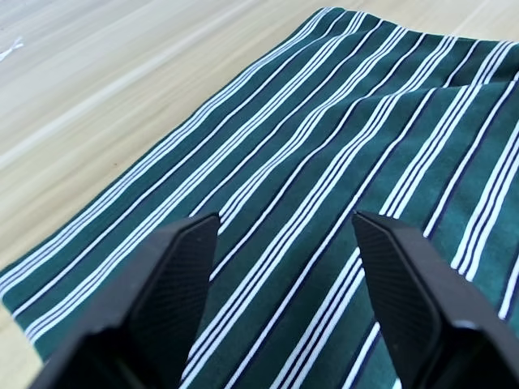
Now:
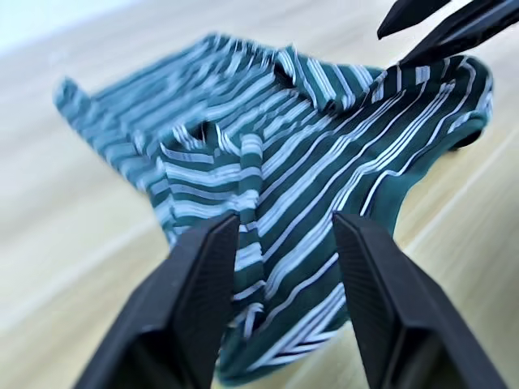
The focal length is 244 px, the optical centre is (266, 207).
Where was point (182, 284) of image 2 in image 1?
on the gripper
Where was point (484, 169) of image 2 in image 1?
out of view
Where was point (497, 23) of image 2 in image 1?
out of view
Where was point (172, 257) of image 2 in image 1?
on the gripper
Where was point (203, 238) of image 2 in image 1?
on the gripper
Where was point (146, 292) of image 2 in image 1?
on the gripper
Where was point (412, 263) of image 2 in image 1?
on the gripper
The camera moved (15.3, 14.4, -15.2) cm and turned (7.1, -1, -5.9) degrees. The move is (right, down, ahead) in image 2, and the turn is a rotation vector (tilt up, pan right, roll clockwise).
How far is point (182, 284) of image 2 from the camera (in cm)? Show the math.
Same point in image 1: it moves with the camera, so can't triangulate
Depth by eye: about 5.8 cm
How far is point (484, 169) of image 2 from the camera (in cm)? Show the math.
Same point in image 1: out of view, so can't triangulate
Depth by eye: about 17.6 cm
